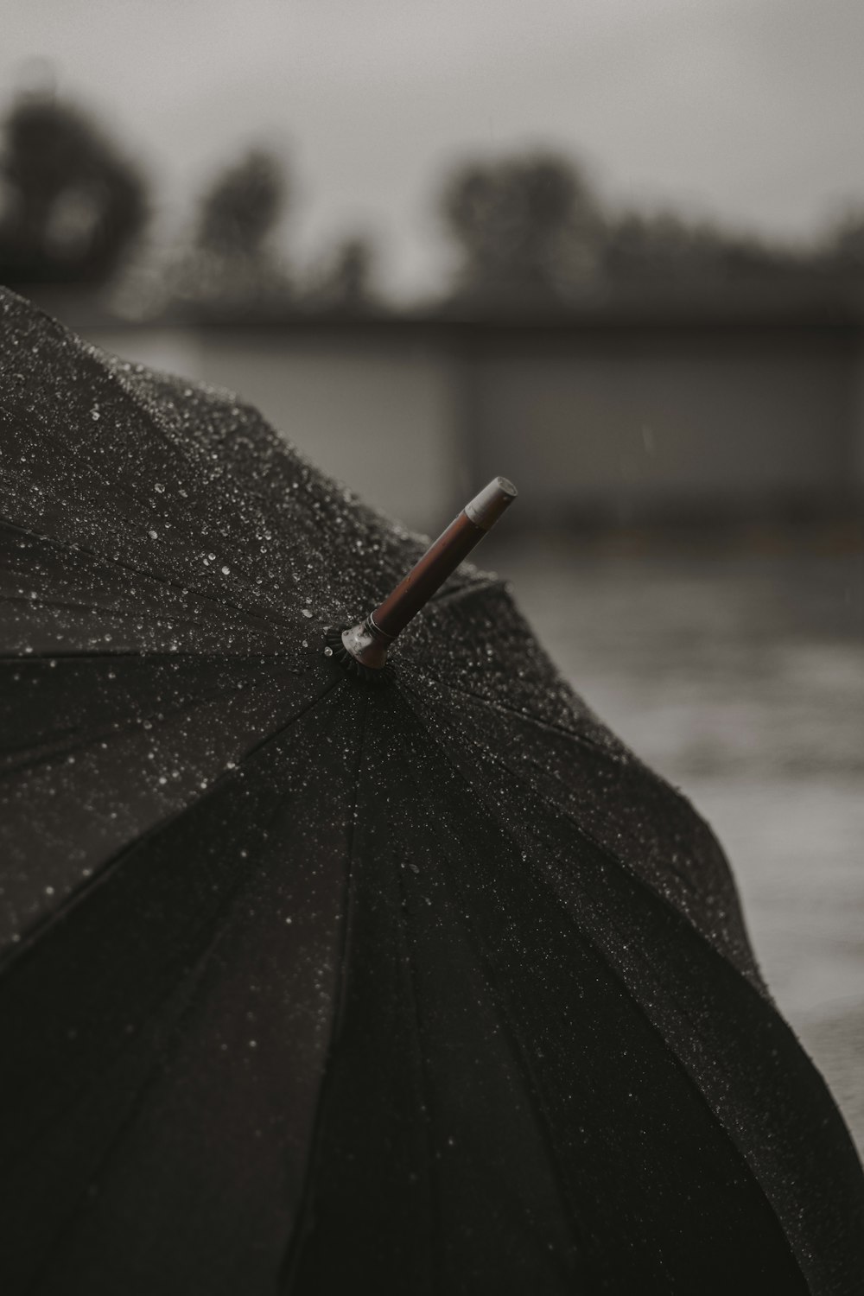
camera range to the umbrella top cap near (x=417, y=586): 696 millimeters.
